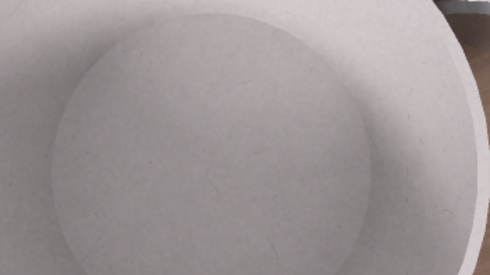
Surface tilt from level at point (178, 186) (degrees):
0
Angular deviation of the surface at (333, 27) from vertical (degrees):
20
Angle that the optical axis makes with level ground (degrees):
87
